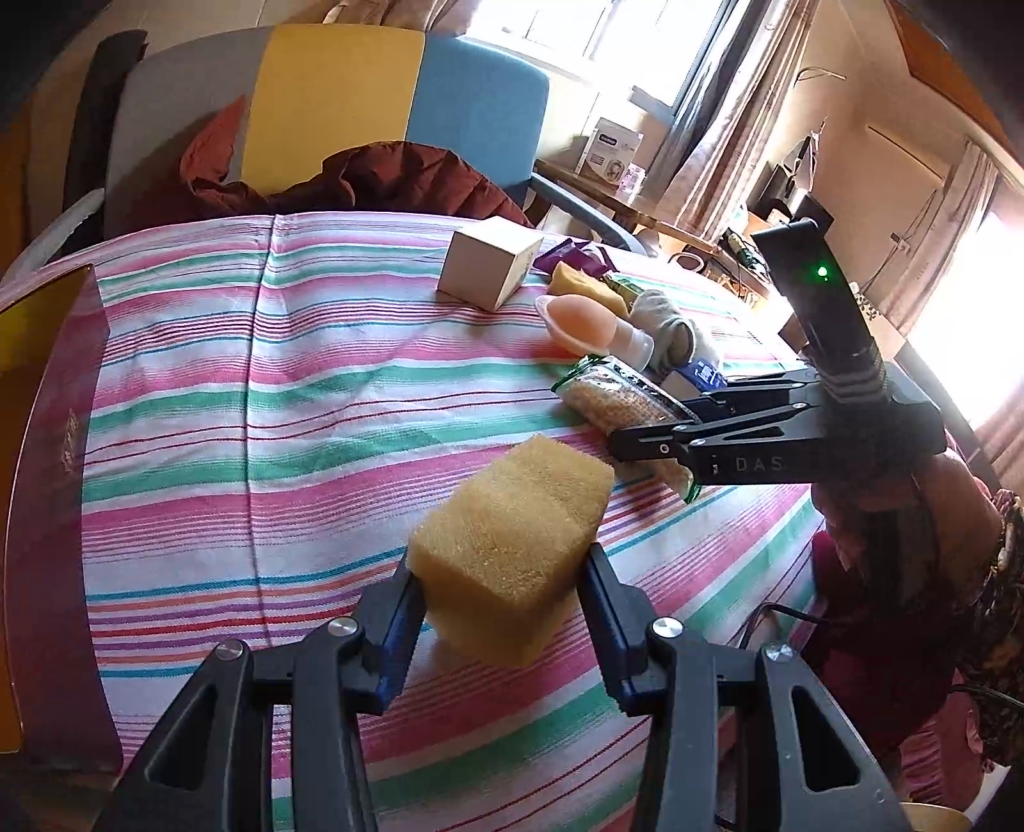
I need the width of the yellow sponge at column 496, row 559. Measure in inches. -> 1.6 inches.
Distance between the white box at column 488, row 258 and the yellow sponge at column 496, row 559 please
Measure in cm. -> 23.7 centimetres.
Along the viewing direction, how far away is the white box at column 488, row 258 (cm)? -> 26.2 centimetres.
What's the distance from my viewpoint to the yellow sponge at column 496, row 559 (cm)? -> 9.1 centimetres.
